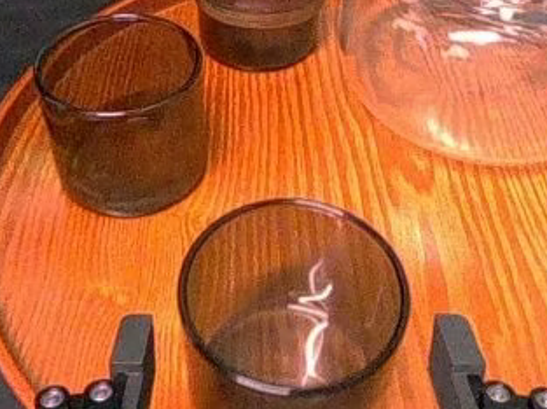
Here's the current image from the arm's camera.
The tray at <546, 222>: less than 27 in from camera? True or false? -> True
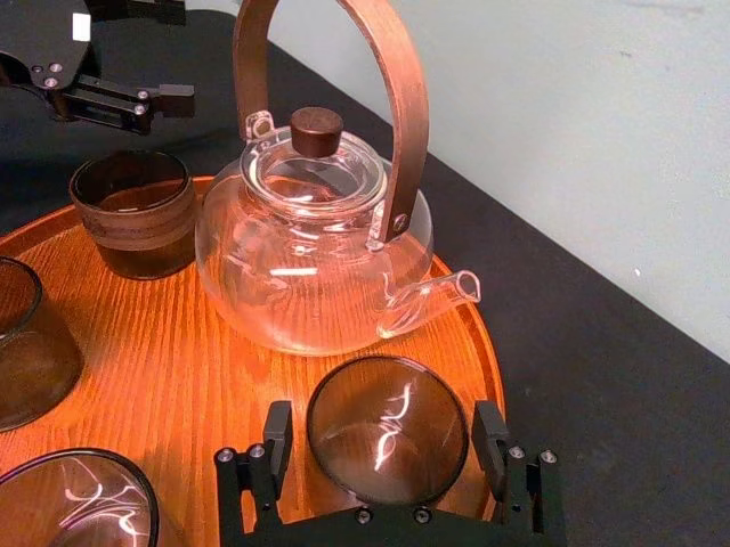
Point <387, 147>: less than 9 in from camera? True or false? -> False
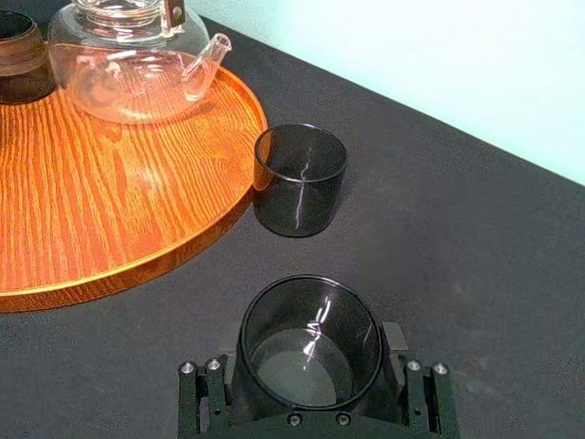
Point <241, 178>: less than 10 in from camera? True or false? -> False
